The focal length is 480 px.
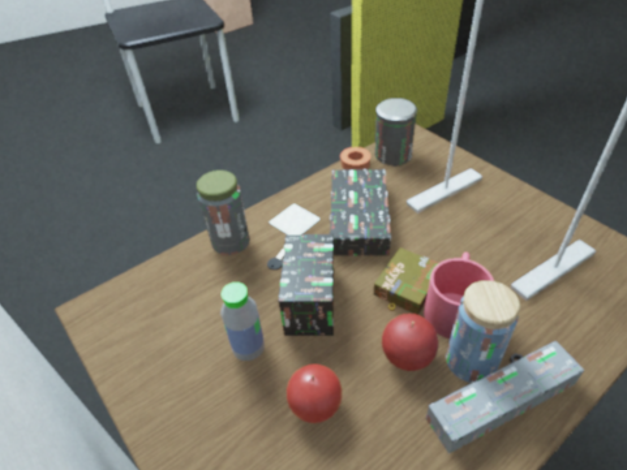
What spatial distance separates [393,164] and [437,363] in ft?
1.432

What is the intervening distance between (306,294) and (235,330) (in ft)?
0.331

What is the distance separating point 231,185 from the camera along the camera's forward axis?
2.349 feet

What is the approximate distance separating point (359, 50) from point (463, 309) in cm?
137.2

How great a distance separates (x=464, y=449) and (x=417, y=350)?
123 millimetres

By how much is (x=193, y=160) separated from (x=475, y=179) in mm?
1504

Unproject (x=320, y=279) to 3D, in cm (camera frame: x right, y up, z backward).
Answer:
(0.9, -6.0, -64.5)

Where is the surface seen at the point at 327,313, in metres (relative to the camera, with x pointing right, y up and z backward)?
(0.019, -0.104, -0.635)

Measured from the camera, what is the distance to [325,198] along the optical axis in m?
0.888

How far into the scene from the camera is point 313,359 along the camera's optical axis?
25.48 inches

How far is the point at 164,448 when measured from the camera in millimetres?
573

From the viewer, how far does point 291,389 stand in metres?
0.562

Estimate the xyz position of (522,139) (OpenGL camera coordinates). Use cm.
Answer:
(92.8, 42.3, -212.2)

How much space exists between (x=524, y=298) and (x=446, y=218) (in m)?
0.200

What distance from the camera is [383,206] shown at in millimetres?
803

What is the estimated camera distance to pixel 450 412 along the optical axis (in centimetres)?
54.8

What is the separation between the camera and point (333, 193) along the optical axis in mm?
834

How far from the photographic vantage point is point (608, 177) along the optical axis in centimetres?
190.6
